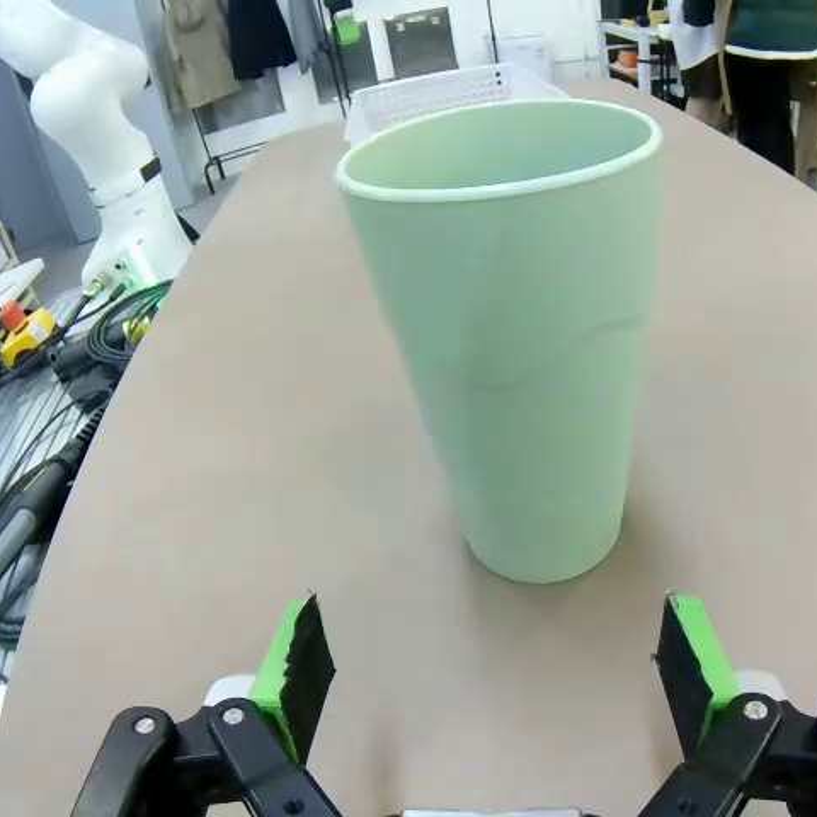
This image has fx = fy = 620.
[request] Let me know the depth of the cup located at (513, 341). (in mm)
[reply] 149 millimetres.
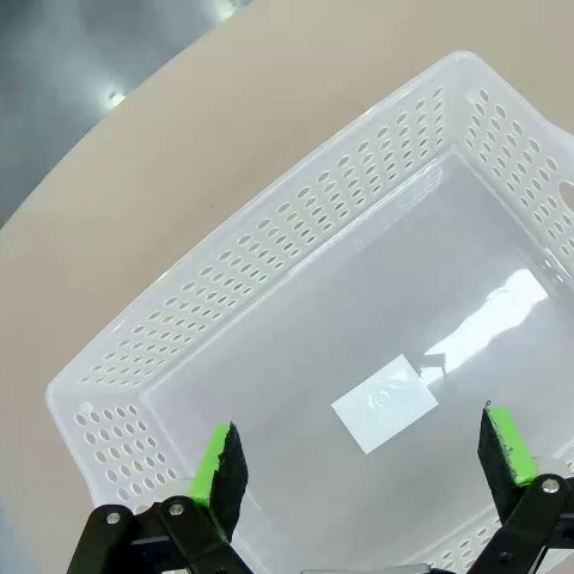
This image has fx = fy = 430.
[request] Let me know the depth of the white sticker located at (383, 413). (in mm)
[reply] 238 millimetres.
